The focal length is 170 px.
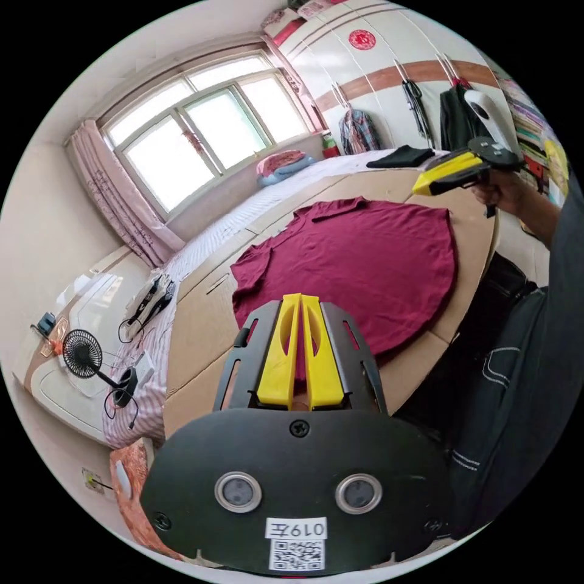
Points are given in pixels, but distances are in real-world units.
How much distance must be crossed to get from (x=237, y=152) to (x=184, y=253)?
9.127 feet

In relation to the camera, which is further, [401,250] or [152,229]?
[152,229]

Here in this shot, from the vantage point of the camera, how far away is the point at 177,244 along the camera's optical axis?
2899mm

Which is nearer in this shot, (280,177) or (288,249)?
(288,249)

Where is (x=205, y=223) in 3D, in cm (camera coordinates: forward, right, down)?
(315.5, -189.1, -154.5)

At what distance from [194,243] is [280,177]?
1943mm

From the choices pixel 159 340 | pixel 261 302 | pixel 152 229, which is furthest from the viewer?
pixel 152 229

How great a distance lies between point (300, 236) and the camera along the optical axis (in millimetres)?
768

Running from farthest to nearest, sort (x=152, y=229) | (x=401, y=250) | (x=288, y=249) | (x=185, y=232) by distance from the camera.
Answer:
(x=185, y=232)
(x=152, y=229)
(x=288, y=249)
(x=401, y=250)

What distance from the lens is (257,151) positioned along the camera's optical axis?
10.460 feet

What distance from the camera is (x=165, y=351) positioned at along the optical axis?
0.767 metres

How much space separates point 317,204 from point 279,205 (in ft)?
2.119

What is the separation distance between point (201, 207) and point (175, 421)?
12.425ft

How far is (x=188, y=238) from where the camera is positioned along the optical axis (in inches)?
121.55

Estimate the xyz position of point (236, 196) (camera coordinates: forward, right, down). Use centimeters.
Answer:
(319.8, -125.0, -214.0)

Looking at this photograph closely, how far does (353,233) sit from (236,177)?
3660mm

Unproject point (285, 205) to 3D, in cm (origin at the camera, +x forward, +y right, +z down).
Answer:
(137.0, -8.3, -78.7)

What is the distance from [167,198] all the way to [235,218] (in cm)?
247.1

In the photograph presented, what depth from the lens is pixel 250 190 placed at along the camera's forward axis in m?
3.244

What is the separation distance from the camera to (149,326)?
3.769 feet

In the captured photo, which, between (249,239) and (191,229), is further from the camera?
(191,229)

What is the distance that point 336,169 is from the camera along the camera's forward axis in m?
1.743

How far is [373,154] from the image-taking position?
1.688 metres
